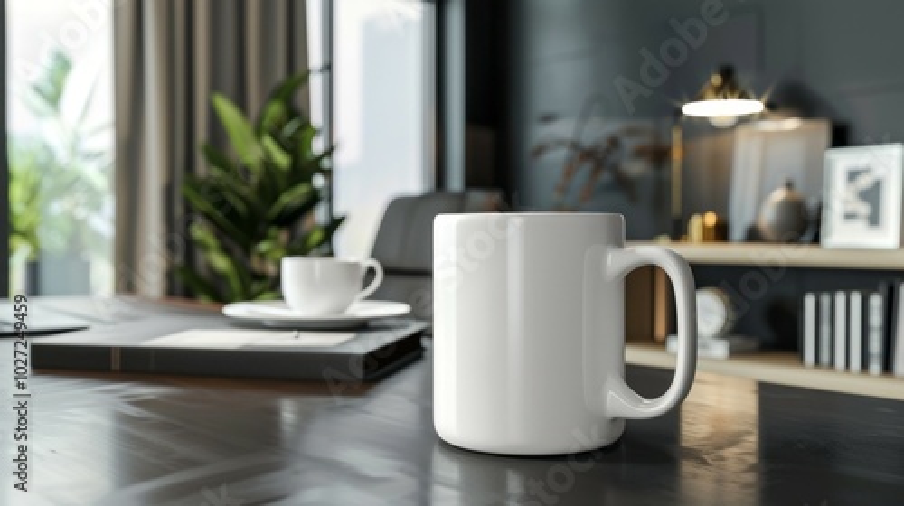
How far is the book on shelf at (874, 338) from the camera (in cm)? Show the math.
Opposite edges: (876, 291), (875, 375)
True size ~ 23.5 cm
Apparent size = sqrt((876 - 875)**2 + (375 - 291)**2) = 84 px
Focal length ~ 850 px
Distance = focal length * true size / apparent size = 850 * 23.5 / 84 = 237.8 cm
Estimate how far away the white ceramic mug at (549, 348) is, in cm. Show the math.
Opposite edges: (433, 333), (697, 334)
True size ~ 14.3 cm
Apparent size = sqrt((697 - 433)**2 + (334 - 333)**2) = 264 px
Distance = focal length * true size / apparent size = 850 * 14.3 / 264 = 46.0 cm
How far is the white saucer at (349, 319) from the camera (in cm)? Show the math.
Opposite edges: (223, 314), (410, 313)
True size ~ 19.8 cm
Apparent size = sqrt((410 - 223)**2 + (314 - 313)**2) = 187 px
Distance = focal length * true size / apparent size = 850 * 19.8 / 187 = 90.0 cm
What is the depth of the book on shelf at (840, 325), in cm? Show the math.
Opposite edges: (840, 290), (840, 370)
True size ~ 23.5 cm
Apparent size = 370 - 290 = 80 px
Distance = focal length * true size / apparent size = 850 * 23.5 / 80 = 249.7 cm
